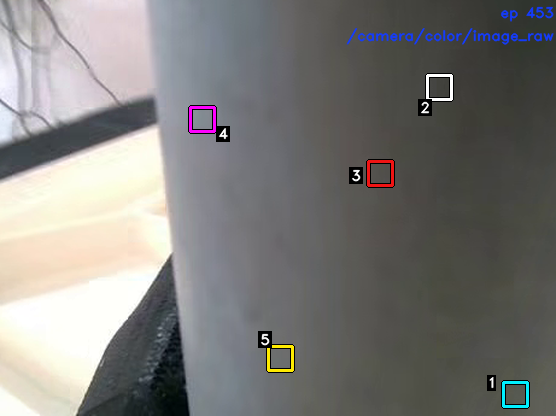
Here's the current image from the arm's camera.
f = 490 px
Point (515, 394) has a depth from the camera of 5.5 cm.
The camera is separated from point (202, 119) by 4.8 cm.
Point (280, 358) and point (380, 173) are 2.4 cm apart.
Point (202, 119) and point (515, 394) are 4.5 cm apart.
